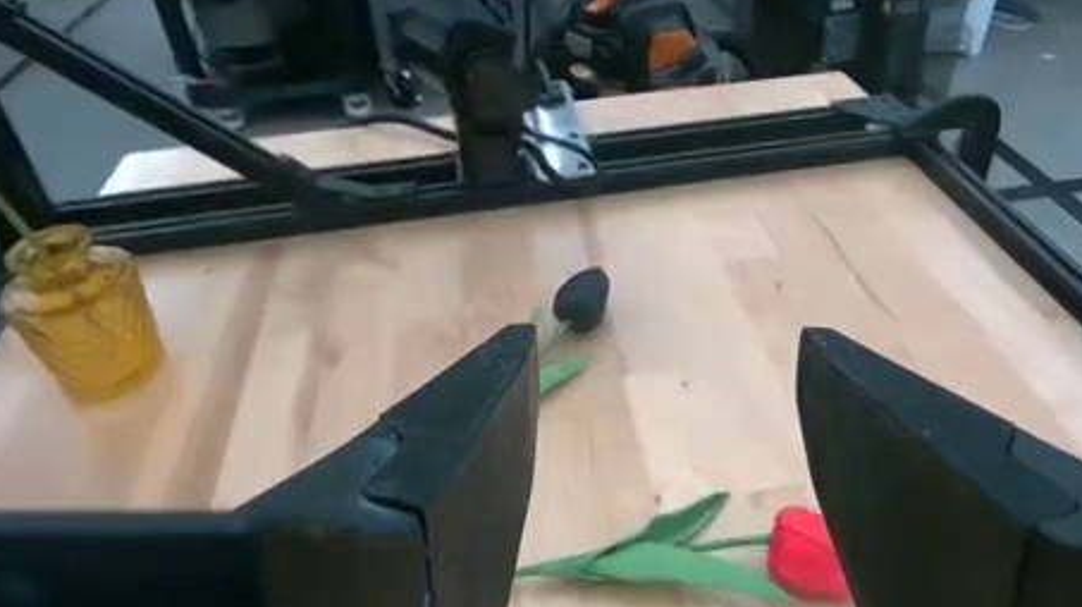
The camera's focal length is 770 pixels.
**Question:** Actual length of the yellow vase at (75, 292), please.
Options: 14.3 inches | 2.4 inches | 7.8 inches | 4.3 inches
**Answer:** 4.3 inches

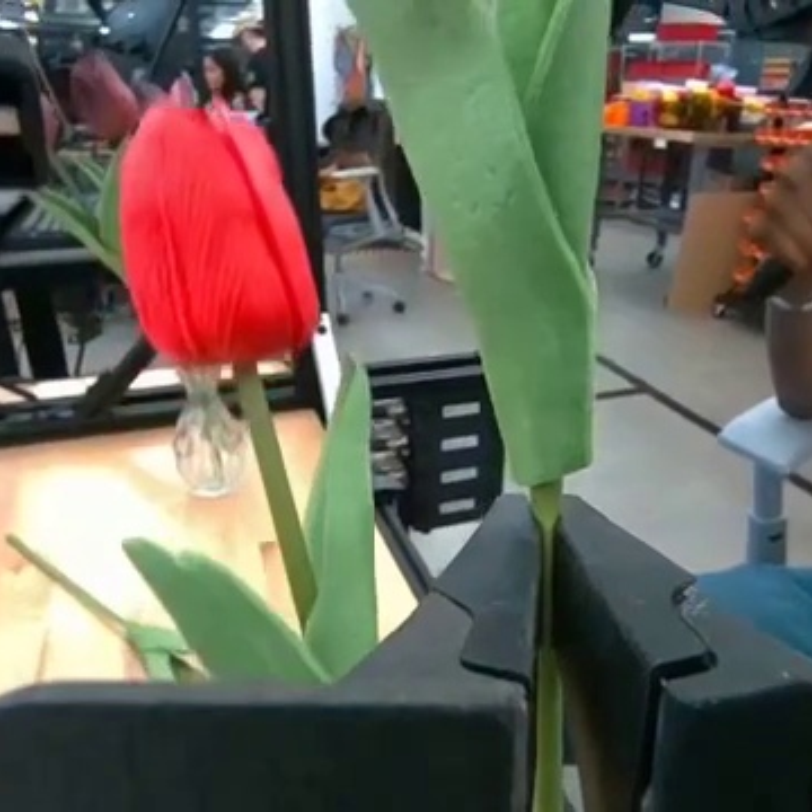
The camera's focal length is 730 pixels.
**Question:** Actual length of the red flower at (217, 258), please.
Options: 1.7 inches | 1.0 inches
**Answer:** 1.7 inches

